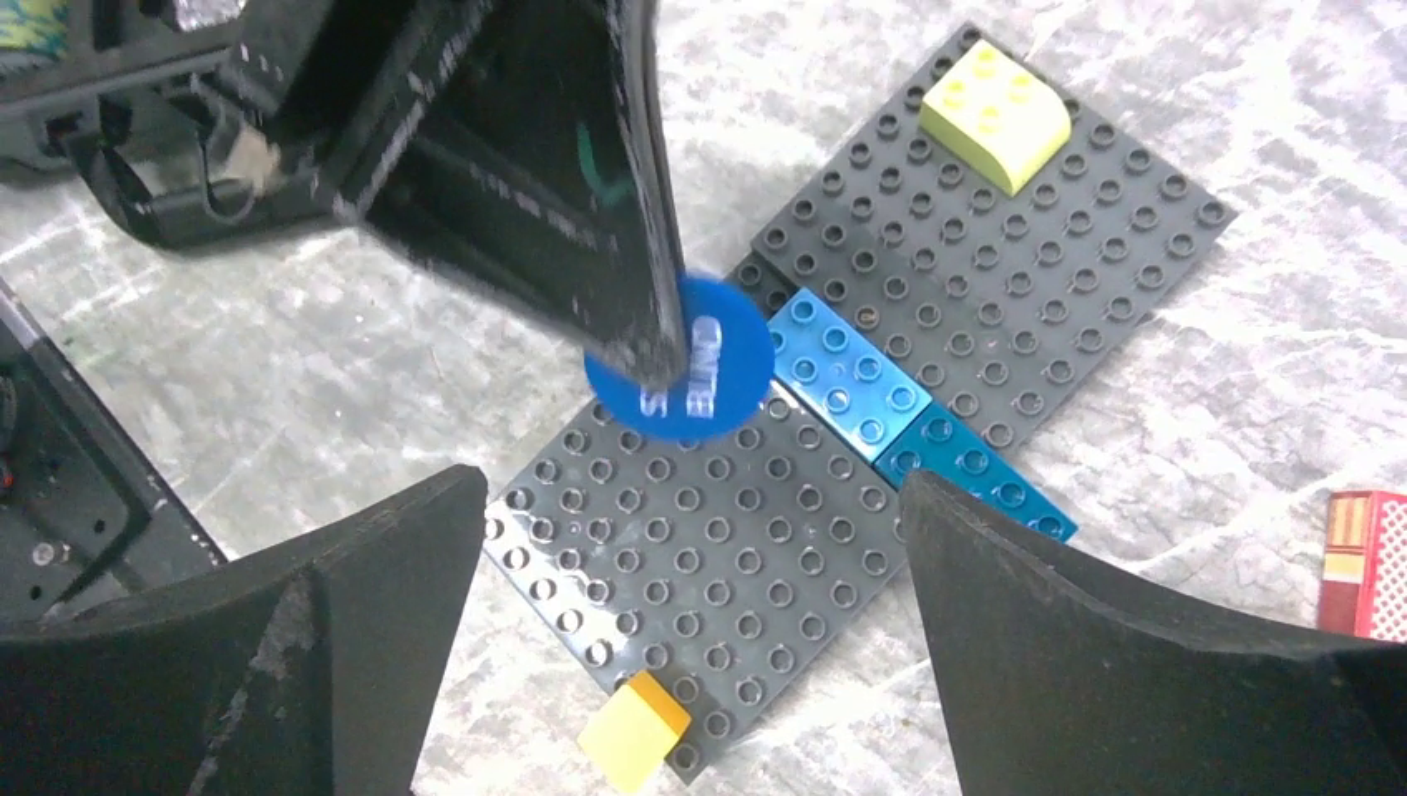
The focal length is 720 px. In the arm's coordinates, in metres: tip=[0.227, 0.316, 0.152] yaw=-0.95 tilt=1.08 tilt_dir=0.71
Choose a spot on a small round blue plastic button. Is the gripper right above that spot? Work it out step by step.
Small round blue plastic button: pixel (710, 402)
Where the gripper would land: (758, 510)
Offset right in the image ≈ -0.002 m
Offset up in the image ≈ 0.025 m
Image right, in the arm's axes = (cos(yaw), sin(yaw)) = (cos(-0.95), sin(-0.95)) = (0.582, -0.813)
Image up, in the arm's axes = (-sin(yaw), cos(yaw)) = (0.813, 0.582)
Move = offset right · image right + offset up · image up = -0.002 · (0.582, -0.813) + 0.025 · (0.813, 0.582) = (0.019, 0.016) m
New position = tip + move = (0.227, 0.316) + (0.019, 0.016) = (0.246, 0.332) m
Distance to move = √(0.019² + 0.016²) = 0.025 m
Lined up (within 0.02 m)? 0.025 ≥ 0.02, so no
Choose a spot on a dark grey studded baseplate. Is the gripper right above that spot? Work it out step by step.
Dark grey studded baseplate: pixel (994, 286)
Where the gripper would land: (758, 510)
Offset right in the image ≈ 0.090 m
Offset up in the image ≈ 0.083 m
Image right, in the arm's axes = (cos(yaw), sin(yaw)) = (cos(-0.95), sin(-0.95)) = (0.582, -0.813)
Image up, in the arm's axes = (-sin(yaw), cos(yaw)) = (0.813, 0.582)
Move = offset right · image right + offset up · image up = 0.090 · (0.582, -0.813) + 0.083 · (0.813, 0.582) = (0.120, -0.025) m
New position = tip + move = (0.227, 0.316) + (0.120, -0.025) = (0.347, 0.291) m
Distance to move = √(0.120² + (-0.025)²) = 0.123 m
Lined up (within 0.02 m)? 0.123 ≥ 0.02, so no
